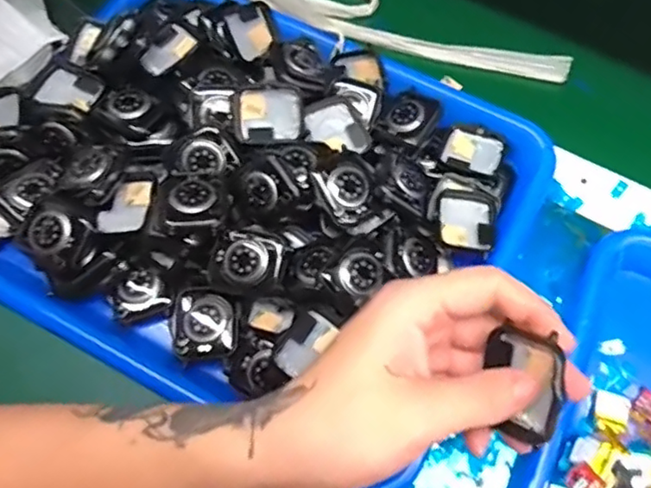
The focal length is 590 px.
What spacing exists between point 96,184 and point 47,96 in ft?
0.29

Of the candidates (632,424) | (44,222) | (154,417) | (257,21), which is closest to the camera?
(154,417)

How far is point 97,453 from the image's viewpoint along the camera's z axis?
271 mm

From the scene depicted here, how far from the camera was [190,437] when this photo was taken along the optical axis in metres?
0.25

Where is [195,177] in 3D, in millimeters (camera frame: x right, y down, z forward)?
(-74, -41, 365)

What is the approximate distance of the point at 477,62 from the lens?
427 millimetres

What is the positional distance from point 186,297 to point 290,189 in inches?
3.45

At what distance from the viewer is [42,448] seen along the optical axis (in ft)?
0.91

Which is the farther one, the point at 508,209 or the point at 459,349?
the point at 508,209

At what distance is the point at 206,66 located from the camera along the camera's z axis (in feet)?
1.30

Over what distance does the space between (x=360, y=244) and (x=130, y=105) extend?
0.582 ft

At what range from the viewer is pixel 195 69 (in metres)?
0.39

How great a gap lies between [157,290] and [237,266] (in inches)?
2.47

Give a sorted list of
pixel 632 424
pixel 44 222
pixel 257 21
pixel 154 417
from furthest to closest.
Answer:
1. pixel 257 21
2. pixel 44 222
3. pixel 632 424
4. pixel 154 417

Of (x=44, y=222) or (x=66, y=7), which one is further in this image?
(x=66, y=7)

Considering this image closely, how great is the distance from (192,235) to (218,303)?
42mm

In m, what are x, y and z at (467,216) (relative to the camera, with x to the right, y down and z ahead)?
(0.090, -0.018, 0.362)

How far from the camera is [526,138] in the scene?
1.198 feet

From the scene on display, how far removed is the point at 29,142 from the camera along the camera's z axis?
396mm

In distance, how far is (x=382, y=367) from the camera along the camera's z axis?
0.24m

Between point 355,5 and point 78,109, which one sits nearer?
point 78,109

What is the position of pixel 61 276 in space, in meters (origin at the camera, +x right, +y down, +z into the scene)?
(-0.145, 0.016, 0.366)

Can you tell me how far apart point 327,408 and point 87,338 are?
199 mm
